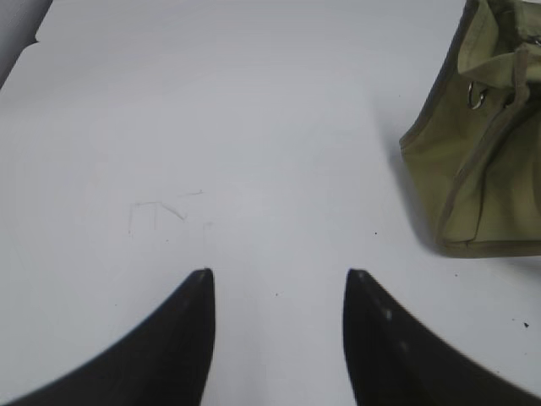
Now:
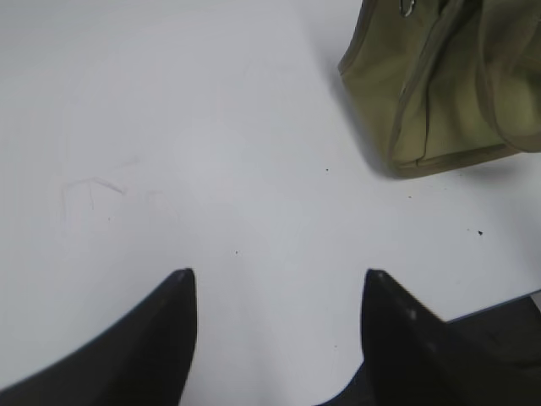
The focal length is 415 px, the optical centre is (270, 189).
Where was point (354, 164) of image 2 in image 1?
[403, 234]
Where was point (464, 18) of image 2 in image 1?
[526, 115]
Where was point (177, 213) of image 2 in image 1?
[227, 249]
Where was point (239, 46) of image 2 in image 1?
[310, 110]
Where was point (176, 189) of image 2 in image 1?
[231, 227]
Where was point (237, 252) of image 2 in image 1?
[276, 296]
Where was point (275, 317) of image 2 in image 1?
[302, 367]
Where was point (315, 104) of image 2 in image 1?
[373, 172]
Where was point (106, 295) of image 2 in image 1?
[151, 312]
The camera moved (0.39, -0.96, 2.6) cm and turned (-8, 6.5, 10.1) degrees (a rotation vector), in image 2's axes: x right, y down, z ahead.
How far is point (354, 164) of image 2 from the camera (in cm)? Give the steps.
Same point in image 1: (403, 234)
Lens distortion: small
Without the rotation = (403, 234) rotated by (8, -6.5, -10.1) degrees = (353, 156)
Shift in y = 156 - 164 = -8 px, too small to triangulate
Depth by eye ≈ 41.3 cm
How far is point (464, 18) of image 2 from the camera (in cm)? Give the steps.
Same point in image 1: (526, 115)
Lens distortion: small
Without the rotation = (526, 115) rotated by (8, -6.5, -10.1) degrees = (453, 20)
Shift in x = 453 - 464 = -11 px
Pixels from centre = 453 - 270 = 183 px
Depth = (focal length * move right - pixels from centre * move ahead) / shift = (415 * 0.39 - 183 * 2.6) / (-11) = (161.85 - 475.8) / (-11) = -313.95 / (-11) = 28.5 cm
